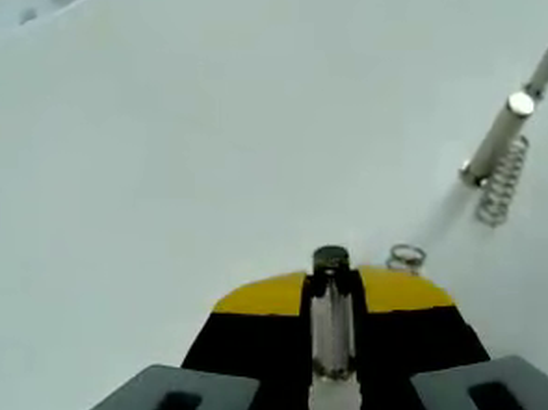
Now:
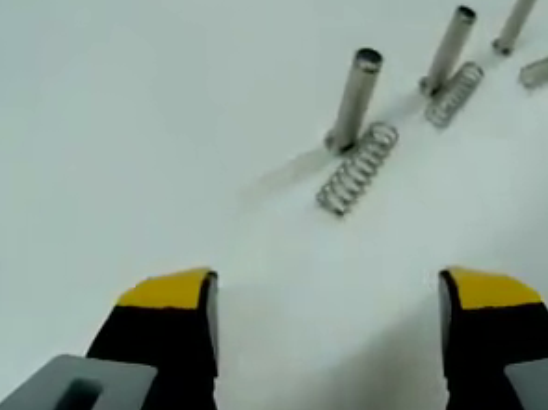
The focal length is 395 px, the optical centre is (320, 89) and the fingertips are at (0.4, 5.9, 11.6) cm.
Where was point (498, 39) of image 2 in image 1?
[530, 83]
